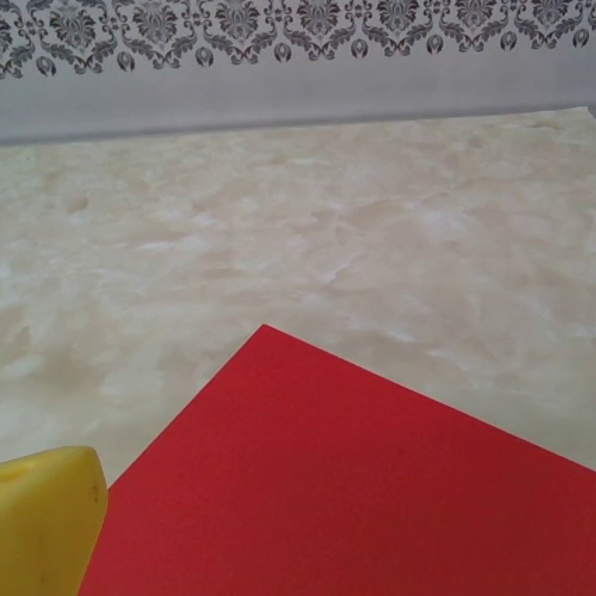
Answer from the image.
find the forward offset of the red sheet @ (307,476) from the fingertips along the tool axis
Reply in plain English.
Only counting the approach direction, the red sheet @ (307,476) is forward of the fingertip plane by 84 millimeters.
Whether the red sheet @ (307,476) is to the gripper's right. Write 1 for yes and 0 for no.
0
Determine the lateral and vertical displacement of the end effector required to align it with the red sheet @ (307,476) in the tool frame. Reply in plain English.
The sideways and vertical offset from the gripper's axis to the red sheet @ (307,476) is 25 millimeters to the left and 90 millimeters down.
